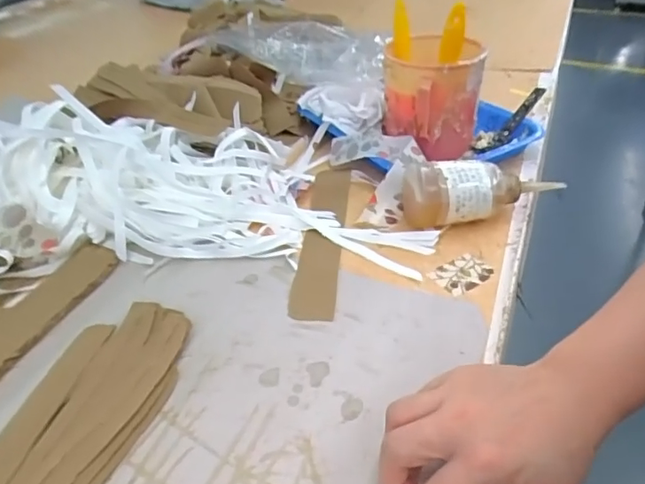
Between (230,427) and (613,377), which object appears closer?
(613,377)

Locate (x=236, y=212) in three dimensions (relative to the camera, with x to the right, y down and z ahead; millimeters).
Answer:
(-89, -31, 540)

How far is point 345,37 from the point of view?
76.7 cm

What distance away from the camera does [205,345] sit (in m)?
0.424

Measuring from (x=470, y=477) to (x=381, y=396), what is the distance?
0.364ft

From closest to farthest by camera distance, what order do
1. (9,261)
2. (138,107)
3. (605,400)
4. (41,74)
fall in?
(605,400) < (9,261) < (138,107) < (41,74)

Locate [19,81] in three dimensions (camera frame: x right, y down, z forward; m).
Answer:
(-0.589, -0.311, 1.021)

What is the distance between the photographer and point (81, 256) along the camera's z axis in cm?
50.5

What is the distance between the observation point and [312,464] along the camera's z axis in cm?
34.1

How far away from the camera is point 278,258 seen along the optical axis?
505mm

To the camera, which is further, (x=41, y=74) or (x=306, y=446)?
(x=41, y=74)

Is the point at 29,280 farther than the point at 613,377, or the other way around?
the point at 29,280

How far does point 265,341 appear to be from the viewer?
42.8cm

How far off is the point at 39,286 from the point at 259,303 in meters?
0.205

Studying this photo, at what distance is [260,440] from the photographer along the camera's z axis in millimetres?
356

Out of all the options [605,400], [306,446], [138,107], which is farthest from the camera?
[138,107]

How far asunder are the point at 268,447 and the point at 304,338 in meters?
0.100

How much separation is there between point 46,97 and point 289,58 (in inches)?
22.88

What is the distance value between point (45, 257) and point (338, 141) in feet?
1.143

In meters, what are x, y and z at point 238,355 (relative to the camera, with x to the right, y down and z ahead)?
(-0.067, 0.090, 0.417)

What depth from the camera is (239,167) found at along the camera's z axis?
57.6 cm

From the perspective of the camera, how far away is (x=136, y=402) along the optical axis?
0.377m

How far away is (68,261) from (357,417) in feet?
1.038
